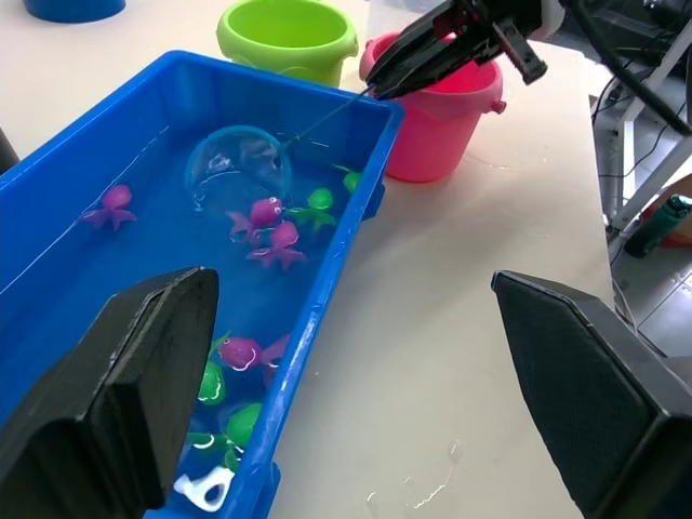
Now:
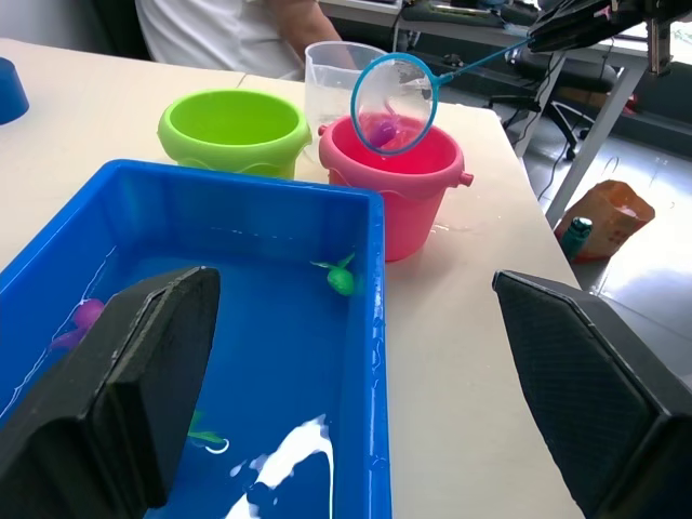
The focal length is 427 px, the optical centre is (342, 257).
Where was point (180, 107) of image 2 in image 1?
[239, 9]
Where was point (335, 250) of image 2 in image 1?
[356, 158]
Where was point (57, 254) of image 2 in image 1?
[114, 121]
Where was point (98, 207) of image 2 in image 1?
[154, 88]
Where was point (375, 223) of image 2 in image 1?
[389, 132]
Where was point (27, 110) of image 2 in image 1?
[125, 8]
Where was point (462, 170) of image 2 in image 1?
[496, 96]
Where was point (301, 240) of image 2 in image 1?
[326, 144]
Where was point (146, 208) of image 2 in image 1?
[197, 97]
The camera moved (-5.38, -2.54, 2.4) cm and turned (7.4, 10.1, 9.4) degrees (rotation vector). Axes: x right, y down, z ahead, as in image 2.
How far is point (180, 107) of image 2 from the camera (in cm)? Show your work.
Match in image 1: (239, 9)
Lens distortion: small
Without the rotation = (239, 9) rotated by (-7.4, -10.1, -9.4) degrees = (129, 90)
Shift in x = 129 - 180 = -51 px
Pixels from centre = 129 - 342 = -213 px
Depth = (focal length * move right - pixels from centre * move ahead) / shift = (427 * (-5.38) - (-213) * 2.4) / (-51) = (-2297.26 - (-511.2)) / (-51) = -1786.06 / (-51) = 35.0 cm
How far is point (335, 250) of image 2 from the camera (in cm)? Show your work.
Match in image 1: (356, 158)
Lens distortion: small
Without the rotation = (356, 158) rotated by (-7.4, -10.1, -9.4) degrees = (269, 219)
Shift in x = 269 - 335 = -66 px
Pixels from centre = 269 - 342 = -73 px
Depth = (focal length * move right - pixels from centre * move ahead) / shift = (427 * (-5.38) - (-73) * 2.4) / (-66) = (-2297.26 - (-175.2)) / (-66) = -2122.06 / (-66) = 32.2 cm
